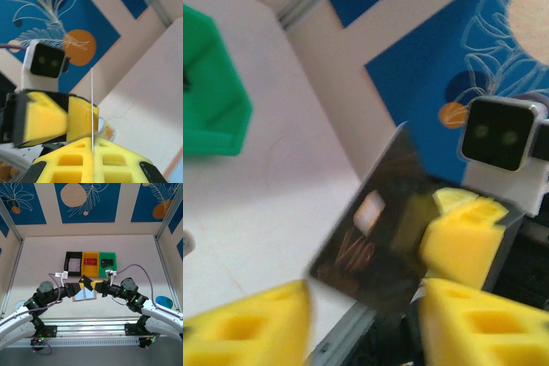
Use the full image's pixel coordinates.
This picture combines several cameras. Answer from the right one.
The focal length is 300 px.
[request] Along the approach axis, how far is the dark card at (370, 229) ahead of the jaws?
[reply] That'd be 1.2 cm.
